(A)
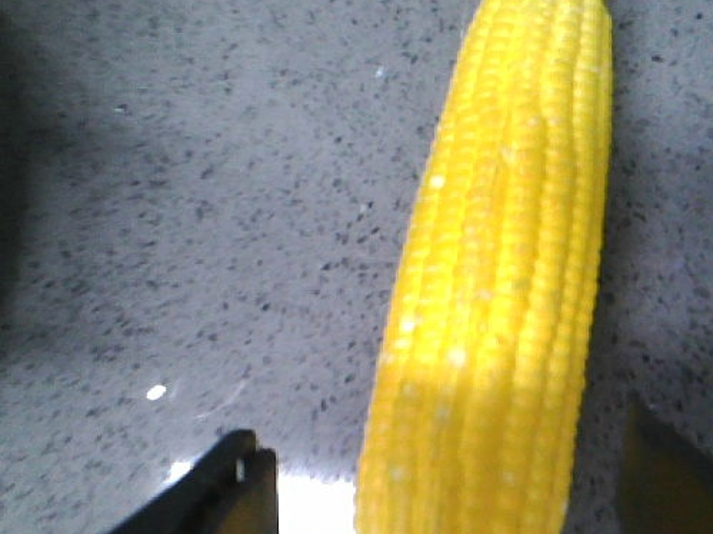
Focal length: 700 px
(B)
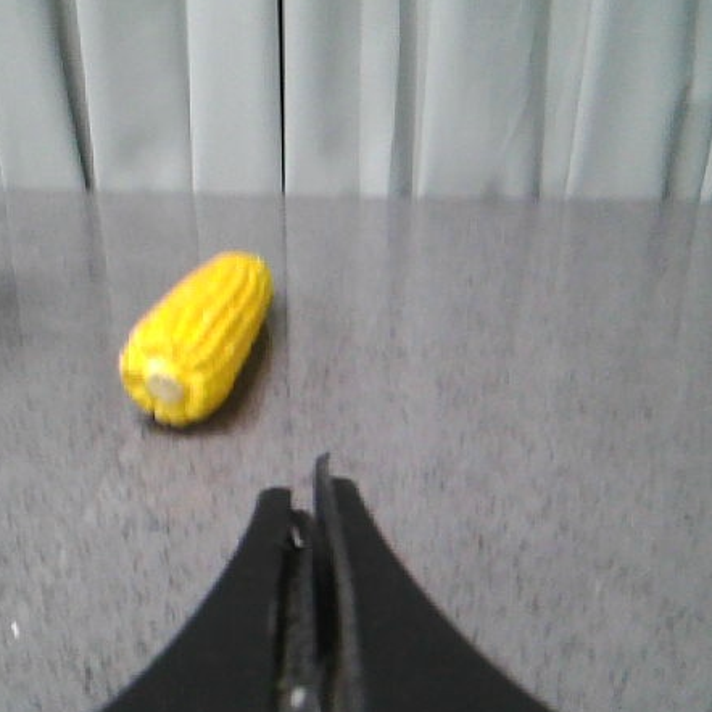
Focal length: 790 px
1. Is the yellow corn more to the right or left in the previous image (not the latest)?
Right.
